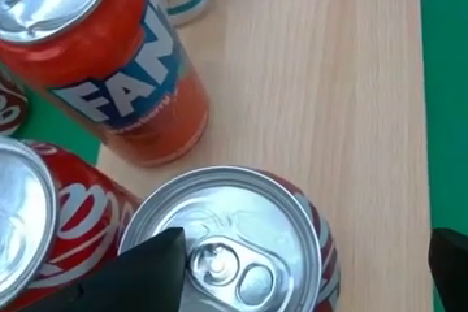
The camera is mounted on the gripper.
what sideways move puts the gripper in line with the red can @ <4, 217>?
[A] right: 86 mm
[B] left: 86 mm
[B]

What's the image-vertical offset of the pale printed can @ <259, 302> from the gripper's line in the wrist camera in mm? Roughly is fine.
Down: 13 mm.

The gripper needs to line up with the pale printed can @ <259, 302>; what side-to-side move does that take in mm? Roughly is fine.
Left: 13 mm.

Project the fingertip-to-red can @ <4, 217> vector onto the approach axis: how long is it in mm? Roughly is fine.
11 mm.

